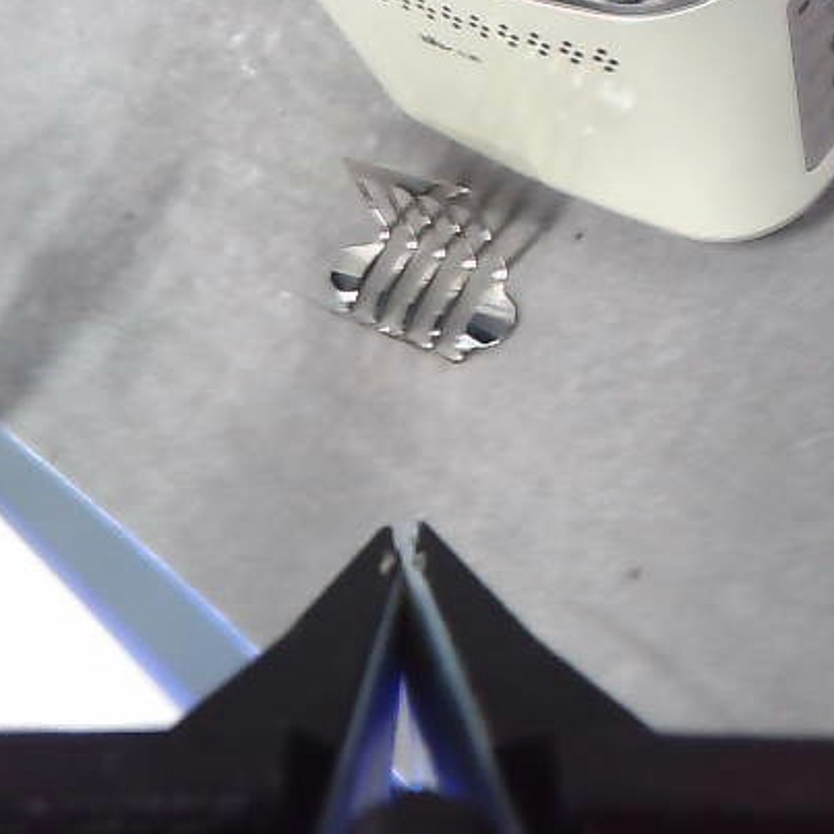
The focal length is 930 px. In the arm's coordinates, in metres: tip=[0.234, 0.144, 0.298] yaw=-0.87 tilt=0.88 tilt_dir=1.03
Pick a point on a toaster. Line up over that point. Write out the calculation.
Toaster: pixel (638, 21)
Where the gripper would land: (671, 744)
Error right in the picture ≈ 0.033 m (as if seen from straight overhead; perspective puts the point's pixel left of the landing spot)
Error up in the picture ≈ 0.192 m
Picture right, in the arm's axes = (cos(yaw), sin(yaw)) = (cos(-0.87), sin(-0.87)) = (0.645, -0.764)
Picture up, in the arm's axes = (-sin(yaw), cos(yaw)) = (0.764, 0.645)
Move = error right × picture right + error up × picture up = 0.033 × (0.645, -0.764) + 0.192 × (0.764, 0.645) = (0.168, 0.099) m
Target = tip + move = (0.234, 0.144) + (0.168, 0.099) = (0.402, 0.243) m
Distance to move = √(0.168² + 0.099²) = 0.195 m
Already lined up (within 0.02 m)? 0.195 ≥ 0.02, so no
